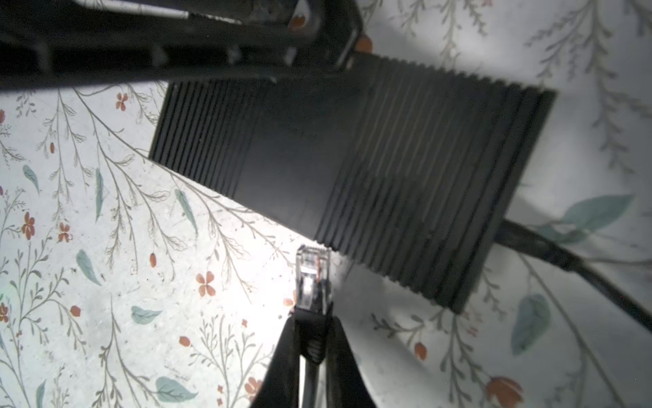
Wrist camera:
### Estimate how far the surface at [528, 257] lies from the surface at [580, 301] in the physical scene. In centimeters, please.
About 2.0 cm.

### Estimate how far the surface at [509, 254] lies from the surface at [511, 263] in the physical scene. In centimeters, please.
About 0.3 cm.

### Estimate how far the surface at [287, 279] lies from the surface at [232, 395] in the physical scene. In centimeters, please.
About 6.9 cm.

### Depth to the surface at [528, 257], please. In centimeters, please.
Approximately 8.5 cm.

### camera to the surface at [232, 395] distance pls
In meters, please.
It's about 0.123 m away.

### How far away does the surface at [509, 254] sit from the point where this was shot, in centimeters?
Estimated at 8.7 cm.

